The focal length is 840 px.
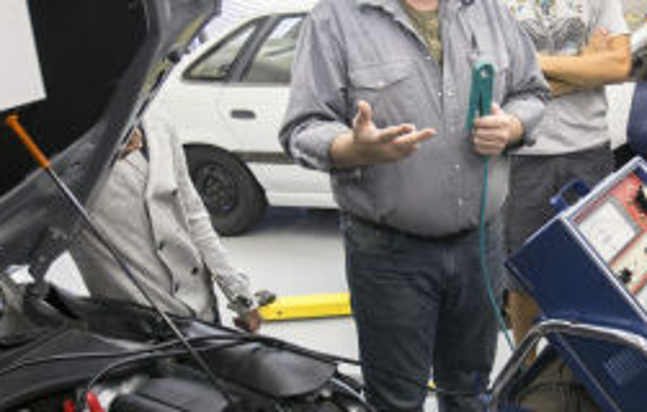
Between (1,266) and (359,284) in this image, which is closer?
(1,266)

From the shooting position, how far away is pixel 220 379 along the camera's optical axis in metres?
1.80

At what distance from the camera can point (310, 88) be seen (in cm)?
215

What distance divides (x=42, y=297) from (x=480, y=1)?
1356mm

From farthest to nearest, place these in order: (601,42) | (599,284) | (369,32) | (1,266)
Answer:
(601,42) > (369,32) > (1,266) > (599,284)

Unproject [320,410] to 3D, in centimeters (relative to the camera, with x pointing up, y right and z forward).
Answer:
(-42, 0, 171)

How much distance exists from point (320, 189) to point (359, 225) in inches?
93.1

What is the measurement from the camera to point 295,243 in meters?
4.90

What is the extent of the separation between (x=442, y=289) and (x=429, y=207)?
0.25m

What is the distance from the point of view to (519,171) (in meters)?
2.99

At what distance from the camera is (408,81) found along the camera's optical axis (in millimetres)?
2072

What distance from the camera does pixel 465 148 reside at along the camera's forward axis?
2.08 m

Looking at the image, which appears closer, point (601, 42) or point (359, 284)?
point (359, 284)

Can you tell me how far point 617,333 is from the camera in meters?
1.43

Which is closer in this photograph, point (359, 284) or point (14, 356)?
point (14, 356)

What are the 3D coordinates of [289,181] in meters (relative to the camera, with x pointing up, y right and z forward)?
(0.13, -0.18, 4.65)

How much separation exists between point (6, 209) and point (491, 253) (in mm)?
1222

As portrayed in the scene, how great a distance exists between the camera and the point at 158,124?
104 inches

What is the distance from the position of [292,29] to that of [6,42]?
3.44 m

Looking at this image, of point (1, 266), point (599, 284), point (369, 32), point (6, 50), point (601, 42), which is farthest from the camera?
point (601, 42)

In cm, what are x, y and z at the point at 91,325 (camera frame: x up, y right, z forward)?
(-30, -58, 211)

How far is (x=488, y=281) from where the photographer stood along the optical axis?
215 centimetres

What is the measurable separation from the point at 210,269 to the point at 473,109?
998 millimetres
